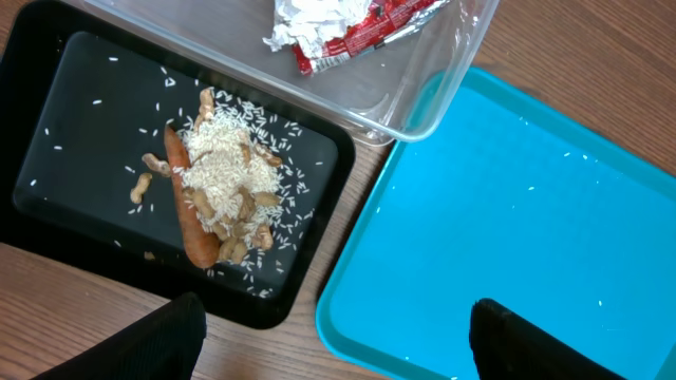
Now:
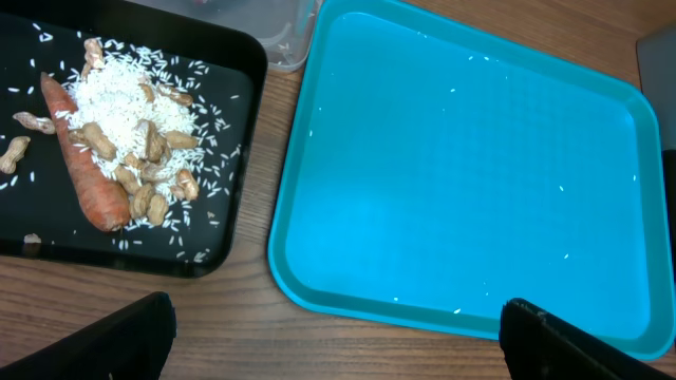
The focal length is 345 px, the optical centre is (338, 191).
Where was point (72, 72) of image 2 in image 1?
[187, 119]
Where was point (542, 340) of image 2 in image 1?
on the gripper
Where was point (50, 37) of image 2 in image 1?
[173, 82]
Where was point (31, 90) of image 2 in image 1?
[155, 132]
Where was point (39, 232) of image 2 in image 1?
[154, 252]
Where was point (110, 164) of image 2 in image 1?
[209, 220]
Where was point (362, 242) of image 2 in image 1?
[394, 309]
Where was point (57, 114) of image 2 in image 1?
[174, 169]
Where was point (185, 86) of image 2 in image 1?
[278, 146]
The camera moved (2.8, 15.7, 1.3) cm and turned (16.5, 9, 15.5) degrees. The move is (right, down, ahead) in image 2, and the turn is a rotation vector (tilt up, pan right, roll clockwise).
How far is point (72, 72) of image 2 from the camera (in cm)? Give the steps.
Same point in image 1: (187, 119)
Lens distortion: small
With the camera's turn undone = (187, 119) rotated by (-16.5, -9, -15.5) degrees = (116, 271)
Disparity in y = 271 − 72 = 199 px
Pixels from centre = 271 − 191 = 80 px
Depth = (focal length × move down − pixels from centre × move ahead) ÷ disparity = (345 × 15.7 − 80 × 1.3) ÷ 199 = (5416.5 − 104) ÷ 199 = 5312.5 ÷ 199 = 26.7 cm
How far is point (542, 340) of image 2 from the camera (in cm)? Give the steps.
Same point in image 1: it moves with the camera, so can't triangulate
Estimated depth ≈ 7.7 cm
